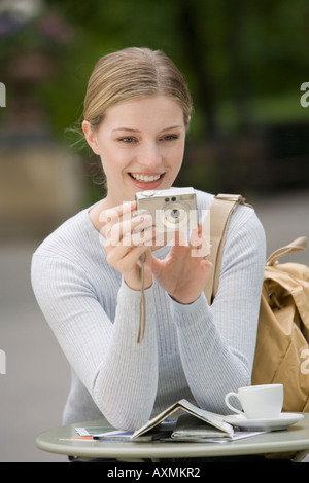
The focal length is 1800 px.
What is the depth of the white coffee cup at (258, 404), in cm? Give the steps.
Endpoints: (224, 401), (283, 397)
Physical size ≈ 15.3 cm
Size in the image = √((283 − 224)² + (401 − 397)²) = 59 px
Depth = focal length × physical size ÷ size in the image = 1800 × 15.3 ÷ 59 = 466.8 cm
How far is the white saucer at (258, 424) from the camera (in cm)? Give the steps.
Endpoints: (224, 421), (304, 418)
Physical size ≈ 20.4 cm
Size in the image = √((304 − 224)² + (421 − 418)²) = 80 px
Depth = focal length × physical size ÷ size in the image = 1800 × 20.4 ÷ 80 = 459.0 cm
